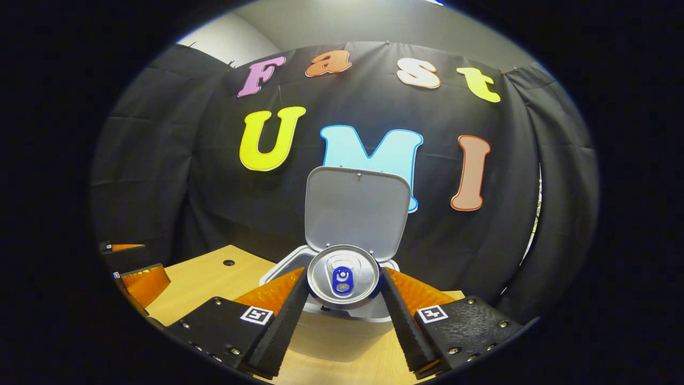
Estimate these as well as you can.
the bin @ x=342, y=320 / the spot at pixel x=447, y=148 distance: 0.584 m
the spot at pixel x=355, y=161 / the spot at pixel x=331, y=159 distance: 0.079 m
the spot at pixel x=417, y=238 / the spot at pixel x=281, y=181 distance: 0.536 m
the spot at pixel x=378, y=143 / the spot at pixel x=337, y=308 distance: 0.511 m
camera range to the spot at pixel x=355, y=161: 0.519 m
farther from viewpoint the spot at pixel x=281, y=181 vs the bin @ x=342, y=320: the spot at pixel x=281, y=181
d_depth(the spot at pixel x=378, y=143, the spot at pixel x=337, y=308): 0.399 m
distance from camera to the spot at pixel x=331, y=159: 0.536 m
